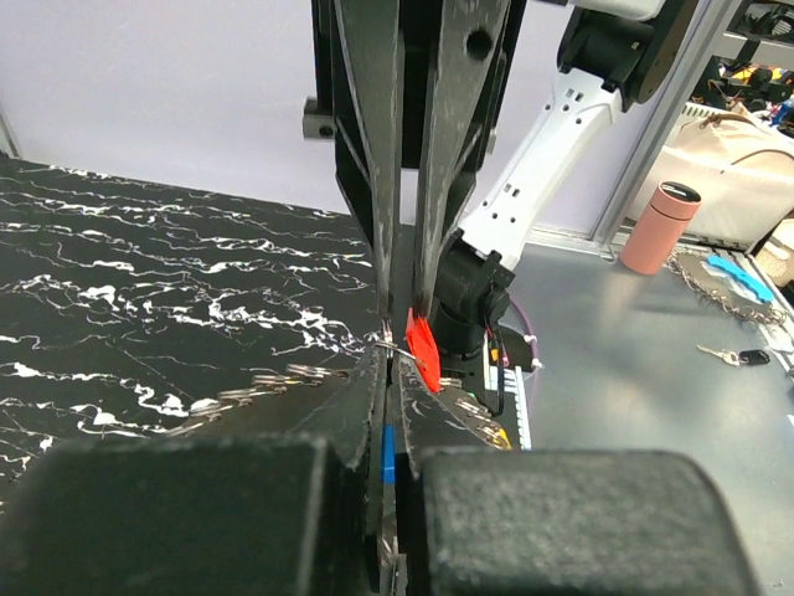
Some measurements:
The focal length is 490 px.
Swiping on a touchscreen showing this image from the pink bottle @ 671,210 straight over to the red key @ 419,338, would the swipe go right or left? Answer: Left
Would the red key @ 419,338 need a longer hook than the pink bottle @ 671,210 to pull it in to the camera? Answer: No
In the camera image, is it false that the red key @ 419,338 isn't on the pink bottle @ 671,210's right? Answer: No
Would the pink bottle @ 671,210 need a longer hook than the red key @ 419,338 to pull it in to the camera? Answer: Yes
